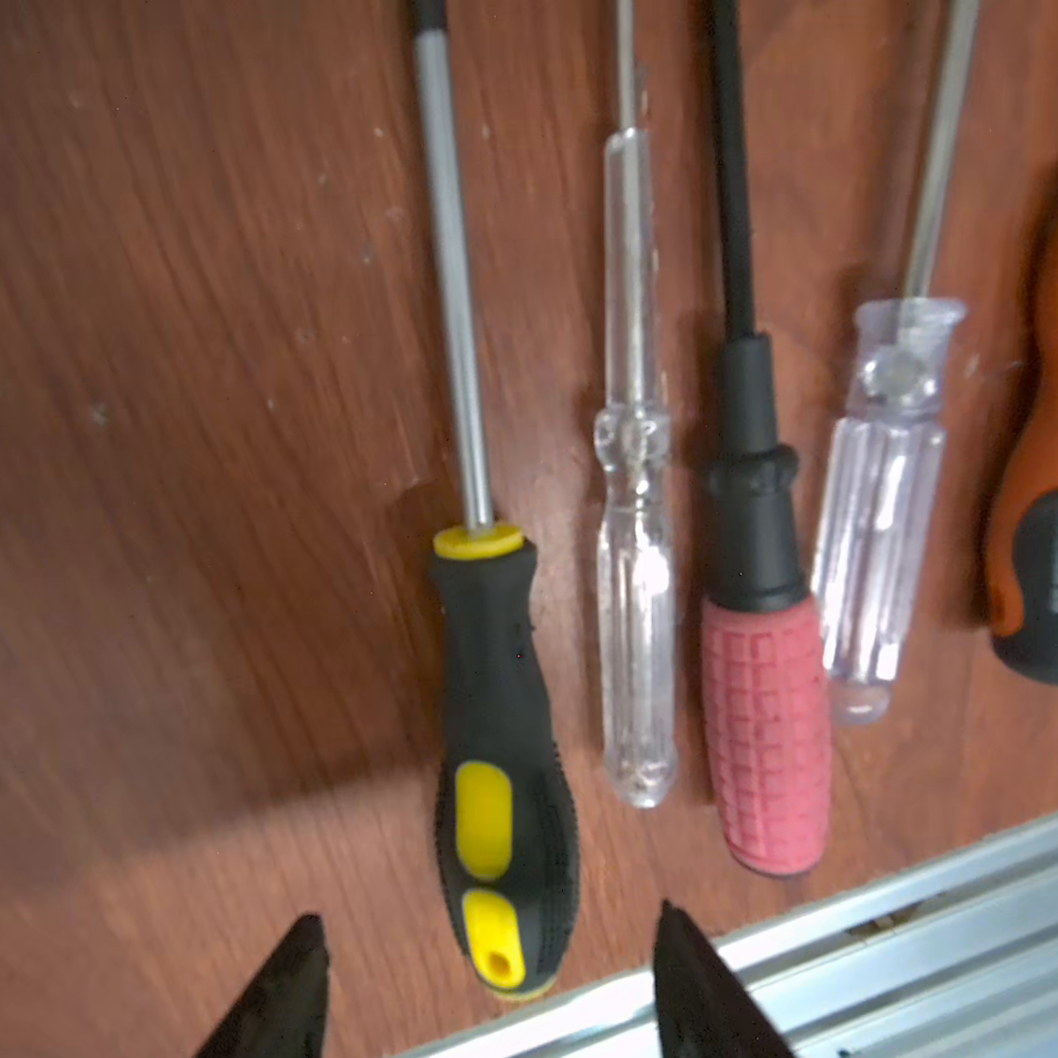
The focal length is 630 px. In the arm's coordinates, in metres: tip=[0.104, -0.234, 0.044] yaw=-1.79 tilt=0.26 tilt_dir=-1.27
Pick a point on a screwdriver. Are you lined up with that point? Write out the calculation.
Screwdriver: pixel (506, 826)
Going straight down, the gripper lands at: (484, 862)
Error right in the image ≈ 0.004 m
Error up in the image ≈ 0.006 m
Image right, in the arm's axes = (cos(yaw), sin(yaw)) = (cos(-1.79), sin(-1.79)) = (-0.217, -0.976)
Image up, in the arm's axes = (-sin(yaw), cos(yaw)) = (0.976, -0.217)
Move = error right × image right + error up × image up = 0.004 × (-0.217, -0.976) + 0.006 × (0.976, -0.217) = (0.005, -0.005) m
Goal = tip + move = (0.104, -0.234) + (0.005, -0.005) = (0.109, -0.239) m
Length of the move = √(0.005² + (-0.005)²) = 0.007 m
Lined up (within 0.02 m)? 0.007 < 0.02, so yes
